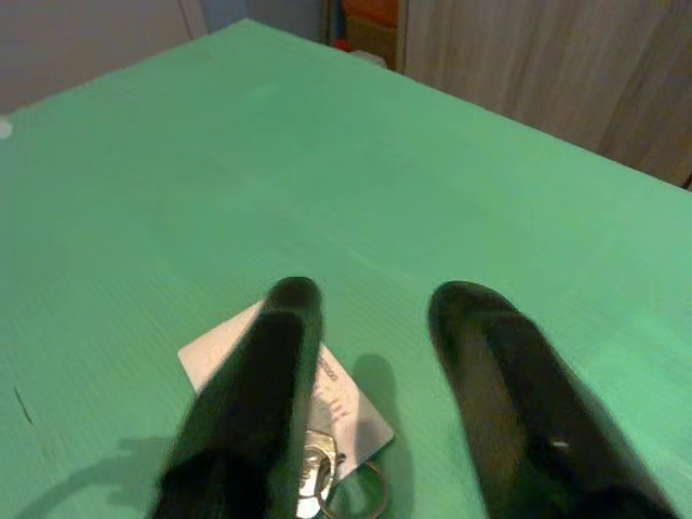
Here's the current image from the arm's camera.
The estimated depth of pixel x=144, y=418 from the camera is 18 cm.
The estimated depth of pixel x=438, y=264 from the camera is 22 cm.
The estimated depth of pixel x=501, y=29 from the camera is 68 cm.
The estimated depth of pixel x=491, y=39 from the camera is 70 cm.
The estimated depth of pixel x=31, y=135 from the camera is 33 cm.
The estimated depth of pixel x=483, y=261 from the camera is 22 cm.
